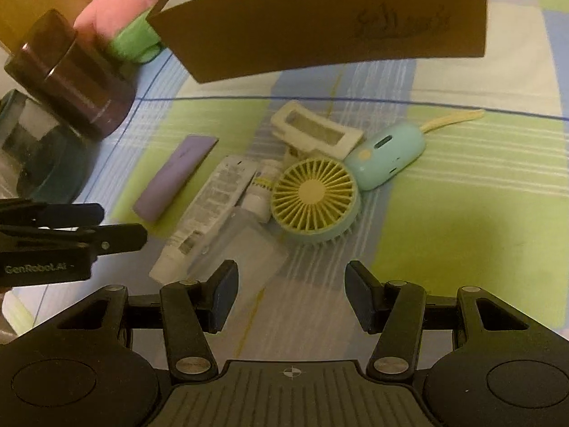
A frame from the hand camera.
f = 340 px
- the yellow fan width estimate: 6.1 centimetres.
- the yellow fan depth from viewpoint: 23.7 centimetres.
